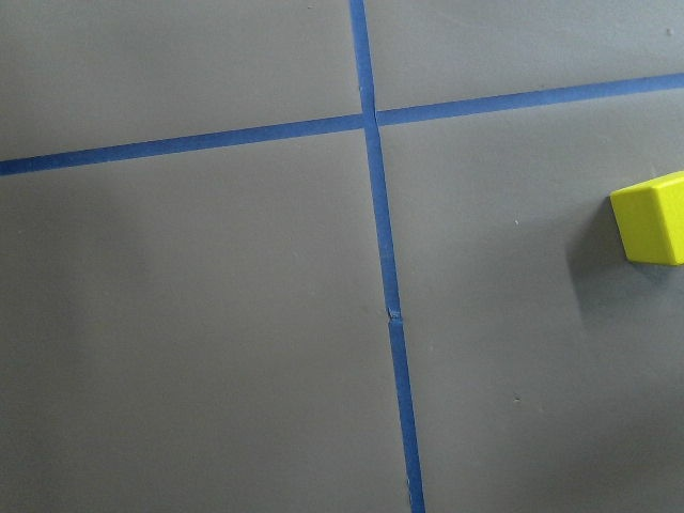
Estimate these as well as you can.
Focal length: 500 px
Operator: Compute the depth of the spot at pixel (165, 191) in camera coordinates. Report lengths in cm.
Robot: About 33.4 centimetres.
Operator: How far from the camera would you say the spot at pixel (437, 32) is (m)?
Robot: It's about 0.329 metres away.
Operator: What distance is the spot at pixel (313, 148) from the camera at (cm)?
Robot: 33.3 centimetres or so.
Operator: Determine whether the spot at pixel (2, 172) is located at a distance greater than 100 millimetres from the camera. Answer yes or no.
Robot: Yes
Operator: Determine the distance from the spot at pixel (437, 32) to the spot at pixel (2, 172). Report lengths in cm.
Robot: Best guess: 30.6 centimetres.
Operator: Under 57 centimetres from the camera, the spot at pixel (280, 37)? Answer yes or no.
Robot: Yes
